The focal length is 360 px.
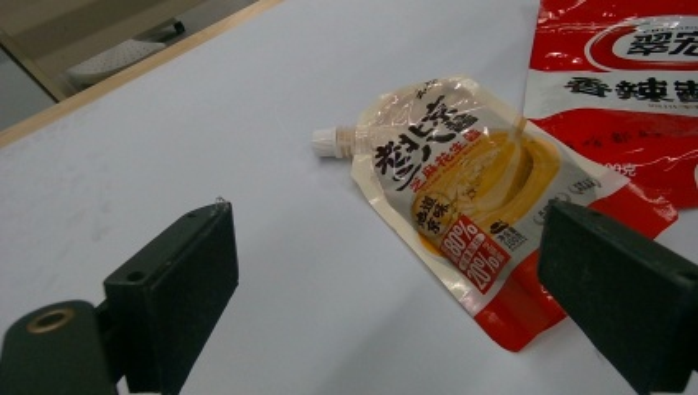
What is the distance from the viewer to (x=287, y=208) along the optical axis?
21.5 cm

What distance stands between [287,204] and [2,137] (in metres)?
0.362

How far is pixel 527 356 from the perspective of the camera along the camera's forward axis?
0.143 metres

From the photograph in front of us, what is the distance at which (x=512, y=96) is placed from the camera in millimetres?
240

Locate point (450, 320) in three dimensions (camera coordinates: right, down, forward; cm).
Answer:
(4.4, 5.4, 15.7)

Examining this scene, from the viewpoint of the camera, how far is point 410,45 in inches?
11.94

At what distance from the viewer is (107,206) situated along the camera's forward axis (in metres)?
0.244

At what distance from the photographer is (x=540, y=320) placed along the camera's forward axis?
13.8 centimetres

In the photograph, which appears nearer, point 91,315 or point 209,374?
point 91,315

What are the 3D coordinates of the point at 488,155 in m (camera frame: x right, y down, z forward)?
(0.068, -0.021, 0.176)

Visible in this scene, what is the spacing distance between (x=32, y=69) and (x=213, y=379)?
134.4 cm

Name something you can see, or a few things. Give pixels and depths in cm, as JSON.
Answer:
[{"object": "pouch", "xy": [460, 188], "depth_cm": 17.5}, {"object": "bag", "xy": [626, 91], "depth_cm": 21.5}]

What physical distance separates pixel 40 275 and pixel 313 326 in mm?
179

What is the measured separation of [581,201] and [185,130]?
0.271 metres

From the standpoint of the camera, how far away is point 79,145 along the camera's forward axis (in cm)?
29.8

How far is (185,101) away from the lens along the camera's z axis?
0.313 m

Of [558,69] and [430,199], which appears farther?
[558,69]

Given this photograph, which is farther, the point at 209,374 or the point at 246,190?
the point at 246,190
